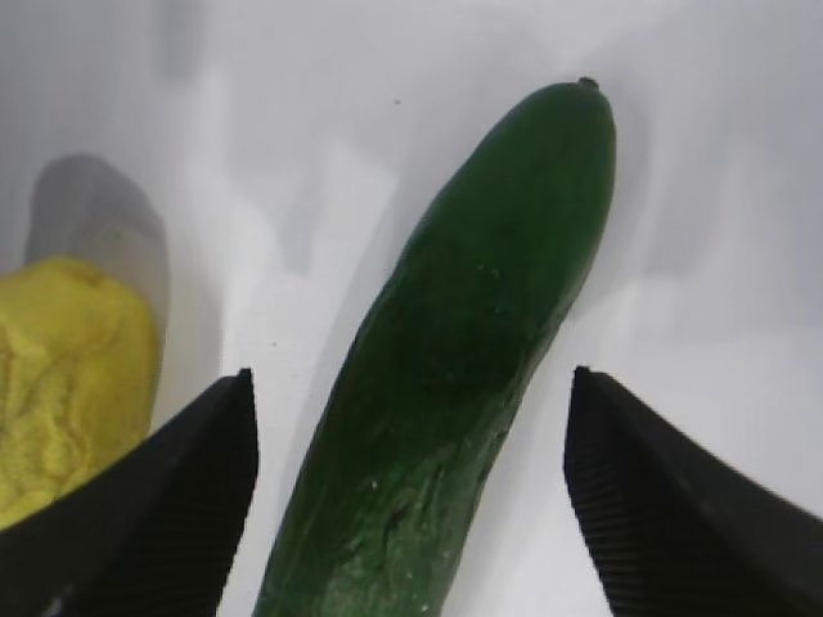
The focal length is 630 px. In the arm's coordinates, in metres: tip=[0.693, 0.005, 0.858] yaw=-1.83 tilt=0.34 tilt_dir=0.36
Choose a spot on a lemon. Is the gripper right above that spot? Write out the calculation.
Lemon: at (64, 373)
Where the gripper would land: (408, 417)
Error right in the image ≈ -0.075 m
Error up in the image ≈ 0.004 m
Image right, in the arm's axes = (cos(yaw), sin(yaw)) = (cos(-1.83), sin(-1.83)) = (-0.256, -0.967)
Image up, in the arm's axes = (-sin(yaw), cos(yaw)) = (0.967, -0.256)
Move = error right × image right + error up × image up = -0.075 × (-0.256, -0.967) + 0.004 × (0.967, -0.256) = (0.023, 0.072) m
Target = tip + move = (0.693, 0.005) + (0.023, 0.072) = (0.716, 0.077) m
Distance to move = √(0.023² + 0.072²) = 0.076 m
Lined up (within 0.02 m)? 0.076 ≥ 0.02, so no
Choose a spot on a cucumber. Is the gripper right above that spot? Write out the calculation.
Cucumber: at (450, 387)
Where the gripper would land: (408, 417)
Error right in the image ≈ 0.008 m
Error up in the image ≈ 0.007 m
Image right, in the arm's axes = (cos(yaw), sin(yaw)) = (cos(-1.83), sin(-1.83)) = (-0.256, -0.967)
Image up, in the arm's axes = (-sin(yaw), cos(yaw)) = (0.967, -0.256)
Move = error right × image right + error up × image up = 0.008 × (-0.256, -0.967) + 0.007 × (0.967, -0.256) = (0.005, -0.010) m
Target = tip + move = (0.693, 0.005) + (0.005, -0.010) = (0.698, -0.005) m
Distance to move = √(0.005² + (-0.010)²) = 0.011 m
Lined up (within 0.02 m)? 0.011 < 0.02, so yes
